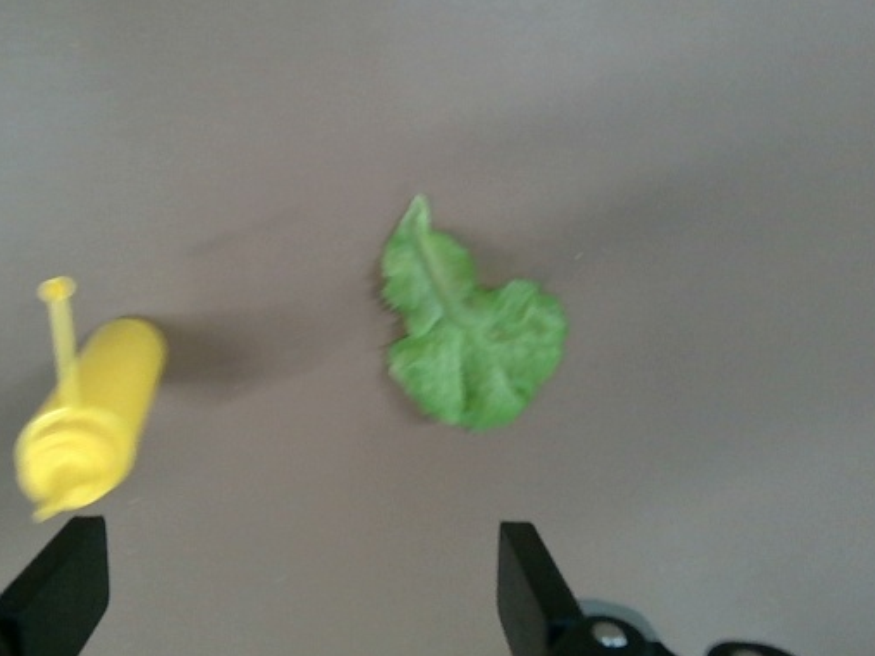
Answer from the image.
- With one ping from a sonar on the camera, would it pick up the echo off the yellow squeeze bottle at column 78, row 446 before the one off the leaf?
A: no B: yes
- B
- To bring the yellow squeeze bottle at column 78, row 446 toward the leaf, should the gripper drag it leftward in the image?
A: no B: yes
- A
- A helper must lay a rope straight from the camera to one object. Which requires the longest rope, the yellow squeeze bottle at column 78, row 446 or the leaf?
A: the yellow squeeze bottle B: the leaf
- B
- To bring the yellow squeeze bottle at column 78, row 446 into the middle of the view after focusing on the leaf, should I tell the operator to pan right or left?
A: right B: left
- B
